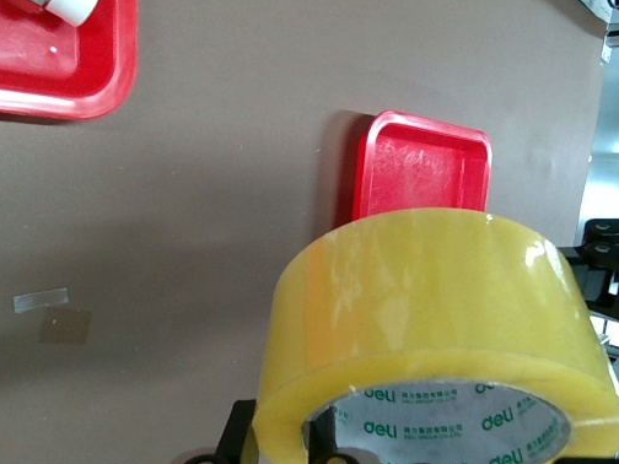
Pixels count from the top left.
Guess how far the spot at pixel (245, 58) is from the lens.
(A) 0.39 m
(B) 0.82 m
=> (A)
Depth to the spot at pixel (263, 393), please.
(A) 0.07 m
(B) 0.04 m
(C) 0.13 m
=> (C)
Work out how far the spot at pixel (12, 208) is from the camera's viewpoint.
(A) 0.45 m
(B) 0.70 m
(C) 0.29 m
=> (C)
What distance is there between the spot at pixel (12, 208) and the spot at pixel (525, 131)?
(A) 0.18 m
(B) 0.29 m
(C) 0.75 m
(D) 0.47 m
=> (C)
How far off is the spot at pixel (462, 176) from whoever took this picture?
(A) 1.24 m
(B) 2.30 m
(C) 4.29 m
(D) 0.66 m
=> (D)
